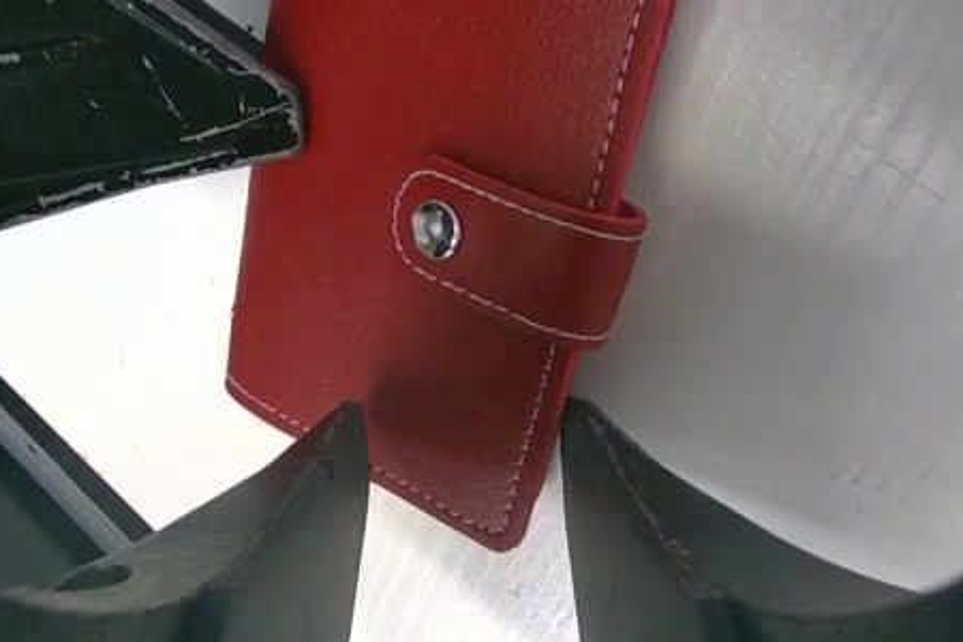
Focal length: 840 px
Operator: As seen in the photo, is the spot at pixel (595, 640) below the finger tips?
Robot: yes
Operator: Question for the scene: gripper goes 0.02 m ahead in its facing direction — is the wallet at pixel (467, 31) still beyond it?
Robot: yes
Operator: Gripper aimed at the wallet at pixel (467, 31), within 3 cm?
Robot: no
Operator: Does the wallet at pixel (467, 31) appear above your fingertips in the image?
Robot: yes
